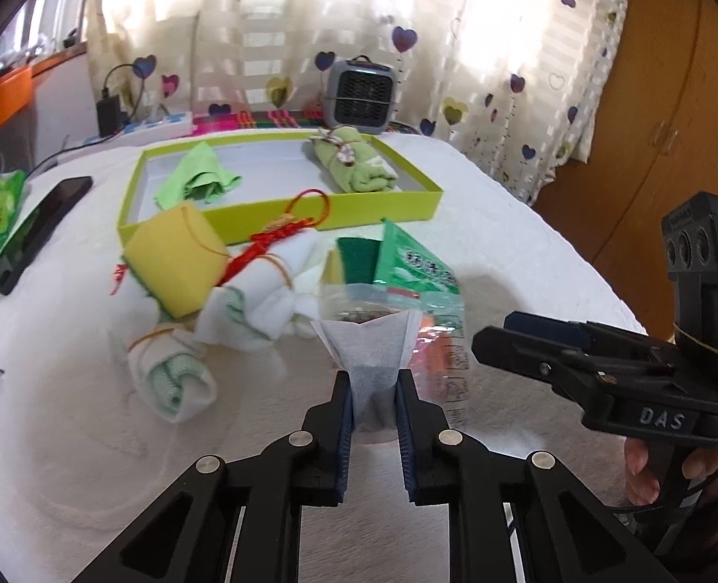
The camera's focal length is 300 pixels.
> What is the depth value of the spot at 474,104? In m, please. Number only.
0.647
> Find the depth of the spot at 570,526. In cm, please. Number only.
4.2
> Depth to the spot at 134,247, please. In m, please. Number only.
0.115
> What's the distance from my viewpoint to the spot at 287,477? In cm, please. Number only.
6.2
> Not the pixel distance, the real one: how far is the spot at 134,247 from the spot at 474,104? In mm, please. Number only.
817
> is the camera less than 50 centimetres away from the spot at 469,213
yes
